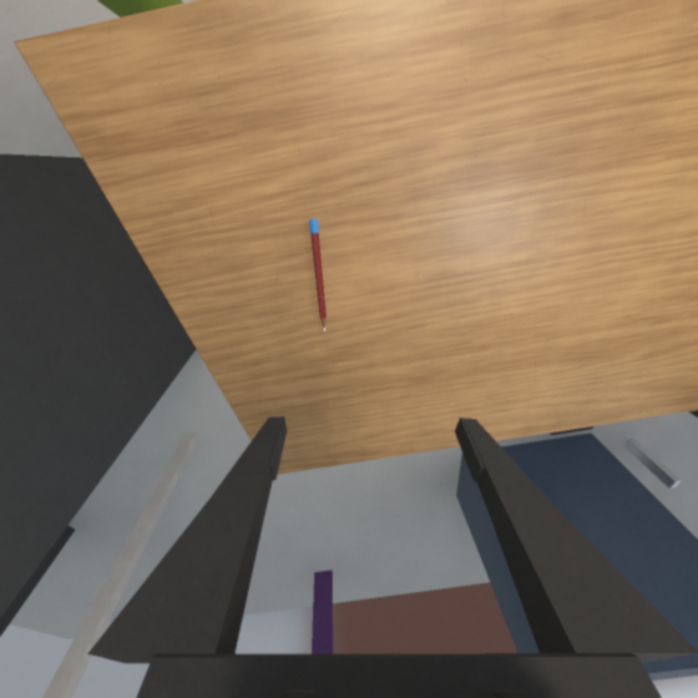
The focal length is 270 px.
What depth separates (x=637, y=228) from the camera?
0.259 metres

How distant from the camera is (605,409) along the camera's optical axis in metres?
0.412

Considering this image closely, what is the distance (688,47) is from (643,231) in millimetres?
131

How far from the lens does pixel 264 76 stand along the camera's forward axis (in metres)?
0.184

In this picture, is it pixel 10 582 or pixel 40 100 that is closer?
pixel 10 582

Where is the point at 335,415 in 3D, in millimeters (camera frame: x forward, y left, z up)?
(380, 19, -96)

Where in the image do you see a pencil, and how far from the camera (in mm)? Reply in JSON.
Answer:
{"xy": [318, 269], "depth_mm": 254}

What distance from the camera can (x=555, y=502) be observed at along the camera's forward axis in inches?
55.93

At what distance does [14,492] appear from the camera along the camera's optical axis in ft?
1.287

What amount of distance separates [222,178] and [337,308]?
148mm

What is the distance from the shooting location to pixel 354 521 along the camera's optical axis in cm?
219.1

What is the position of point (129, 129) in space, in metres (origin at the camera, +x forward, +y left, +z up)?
(0.194, 0.161, 0.161)

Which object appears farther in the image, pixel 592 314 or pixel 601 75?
pixel 592 314

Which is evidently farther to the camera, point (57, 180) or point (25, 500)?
point (57, 180)

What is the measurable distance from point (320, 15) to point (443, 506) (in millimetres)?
2592

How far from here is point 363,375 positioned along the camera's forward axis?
13.45 inches

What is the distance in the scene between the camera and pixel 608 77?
7.71 inches

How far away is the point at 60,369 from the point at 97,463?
0.627ft
